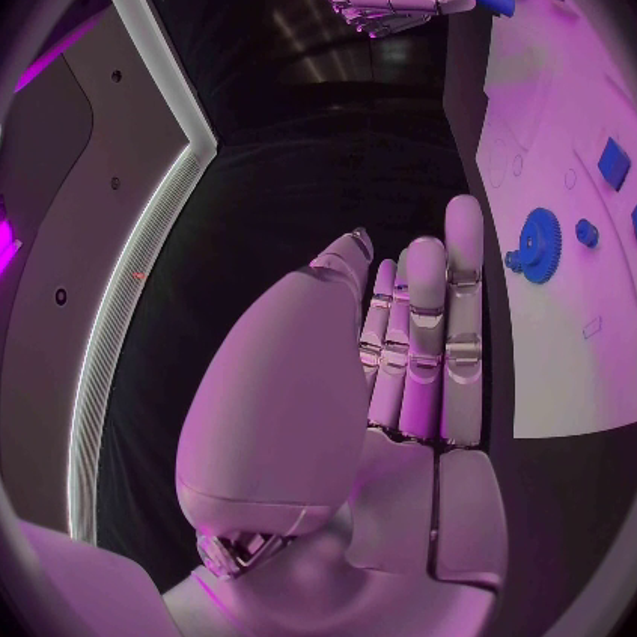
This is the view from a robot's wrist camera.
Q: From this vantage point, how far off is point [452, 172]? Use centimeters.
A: Around 75.8 centimeters
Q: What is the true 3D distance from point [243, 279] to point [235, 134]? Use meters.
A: Around 1.355 meters
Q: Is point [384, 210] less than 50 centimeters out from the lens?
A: No
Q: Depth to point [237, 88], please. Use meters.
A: Around 1.108 meters
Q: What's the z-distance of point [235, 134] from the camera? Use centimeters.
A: Around 143.5 centimeters
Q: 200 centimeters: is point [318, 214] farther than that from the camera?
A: No
